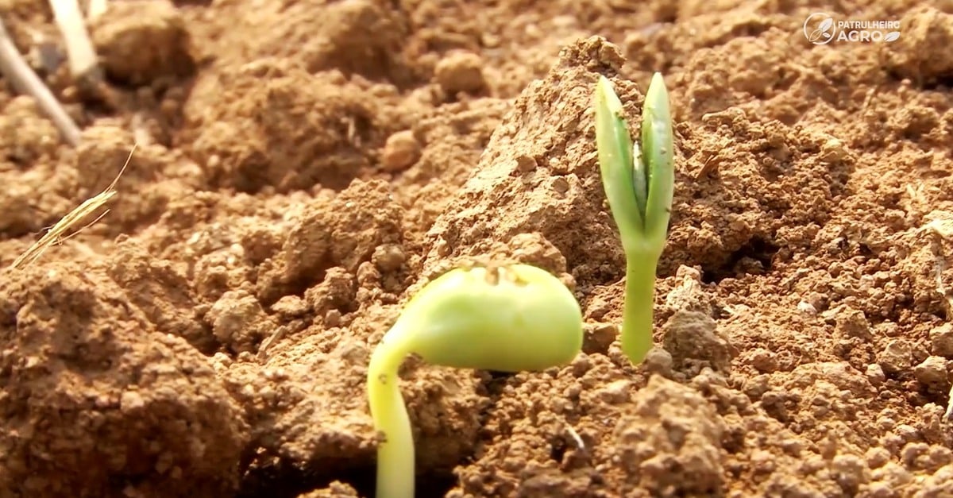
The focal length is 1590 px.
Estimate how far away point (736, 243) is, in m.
0.15
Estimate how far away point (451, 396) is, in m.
0.13
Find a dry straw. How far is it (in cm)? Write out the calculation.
Location: (71, 221)
Opposite edges: (13, 268), (134, 150)
Span in the image = √((134 - 13)² + (268 - 150)²) = 169 px
Real span ≈ 1.6 cm
Distance from the camera = focal length × real span / span in the image = 1590 × 1.6 / 169 = 15.1 cm
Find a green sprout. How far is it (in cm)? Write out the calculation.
Location: (638, 198)
Opposite edges: (640, 361), (652, 79)
Span in the image = √((652 - 640)² + (361 - 79)²) = 282 px
Real span ≈ 2.3 cm
Distance from the camera = focal length × real span / span in the image = 1590 × 2.3 / 282 = 13.0 cm
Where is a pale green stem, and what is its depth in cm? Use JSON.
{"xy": [638, 306], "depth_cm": 13.0}
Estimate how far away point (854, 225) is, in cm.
15.1
